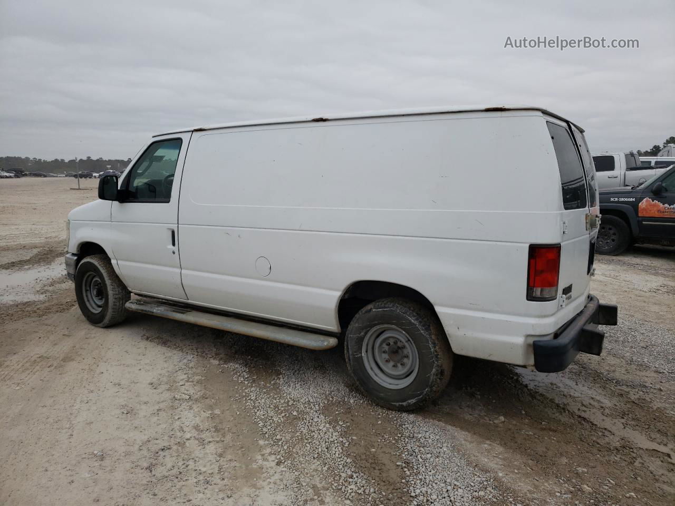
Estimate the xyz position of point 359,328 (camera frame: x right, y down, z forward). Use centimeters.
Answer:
(17, 57, 362)

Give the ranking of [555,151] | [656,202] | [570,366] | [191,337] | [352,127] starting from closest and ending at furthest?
1. [555,151]
2. [352,127]
3. [570,366]
4. [191,337]
5. [656,202]

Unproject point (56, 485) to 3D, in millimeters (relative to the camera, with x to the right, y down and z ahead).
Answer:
(-1633, 1348, 2783)

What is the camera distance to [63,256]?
9430mm

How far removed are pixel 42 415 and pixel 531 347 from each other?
3505mm

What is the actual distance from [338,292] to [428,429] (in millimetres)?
1170

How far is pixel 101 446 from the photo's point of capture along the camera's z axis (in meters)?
3.15

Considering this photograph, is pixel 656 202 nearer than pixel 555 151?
No

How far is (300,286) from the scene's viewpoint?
3873mm

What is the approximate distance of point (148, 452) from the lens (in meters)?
3.09

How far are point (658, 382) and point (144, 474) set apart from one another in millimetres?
4086

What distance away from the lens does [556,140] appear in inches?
124

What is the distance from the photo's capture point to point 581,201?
3.44 meters

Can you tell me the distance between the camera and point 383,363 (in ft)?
12.0

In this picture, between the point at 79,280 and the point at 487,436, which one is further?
the point at 79,280

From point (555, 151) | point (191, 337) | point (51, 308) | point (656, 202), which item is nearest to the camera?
point (555, 151)

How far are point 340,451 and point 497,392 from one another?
1.50 m

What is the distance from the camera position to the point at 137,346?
5.00 meters

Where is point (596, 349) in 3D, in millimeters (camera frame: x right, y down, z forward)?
(1797, 669, 3332)

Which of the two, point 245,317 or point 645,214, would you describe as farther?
point 645,214

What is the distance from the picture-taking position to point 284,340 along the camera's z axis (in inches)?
157

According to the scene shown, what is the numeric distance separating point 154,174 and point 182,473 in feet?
10.1

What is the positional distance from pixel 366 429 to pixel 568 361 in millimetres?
1418
